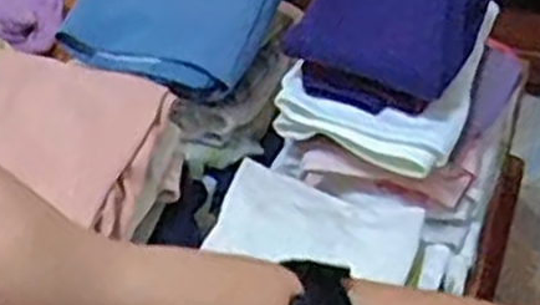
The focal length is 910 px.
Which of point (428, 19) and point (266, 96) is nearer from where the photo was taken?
point (428, 19)

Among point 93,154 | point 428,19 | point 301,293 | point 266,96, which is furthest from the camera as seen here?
point 266,96

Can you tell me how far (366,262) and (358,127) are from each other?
0.159 meters

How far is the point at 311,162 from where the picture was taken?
109.5 cm

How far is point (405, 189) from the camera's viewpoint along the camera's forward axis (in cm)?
106.4

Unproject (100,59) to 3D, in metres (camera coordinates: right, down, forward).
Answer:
(-0.211, -0.116, 1.121)

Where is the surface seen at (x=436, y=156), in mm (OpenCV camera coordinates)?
(179, 4, 1008)

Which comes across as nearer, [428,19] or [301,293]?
[301,293]

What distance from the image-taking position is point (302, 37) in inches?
40.57

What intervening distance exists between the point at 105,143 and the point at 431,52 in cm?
38.3

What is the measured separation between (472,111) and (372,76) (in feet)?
0.470

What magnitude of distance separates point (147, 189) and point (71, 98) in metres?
0.131

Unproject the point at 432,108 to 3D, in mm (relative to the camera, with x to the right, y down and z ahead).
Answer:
(179, -49, 1031)

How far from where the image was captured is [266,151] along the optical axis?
1.184 metres

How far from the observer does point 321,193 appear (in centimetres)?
100.7

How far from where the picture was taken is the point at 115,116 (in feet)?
3.039

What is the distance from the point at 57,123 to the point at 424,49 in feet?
1.363

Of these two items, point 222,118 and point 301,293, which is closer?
point 301,293

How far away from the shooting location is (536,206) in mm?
1821

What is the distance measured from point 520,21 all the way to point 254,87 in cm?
96.1

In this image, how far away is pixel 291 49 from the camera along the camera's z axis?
3.443 ft

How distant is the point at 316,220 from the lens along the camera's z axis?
0.967m

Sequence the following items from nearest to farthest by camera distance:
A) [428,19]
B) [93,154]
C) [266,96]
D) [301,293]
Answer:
[301,293] < [93,154] < [428,19] < [266,96]
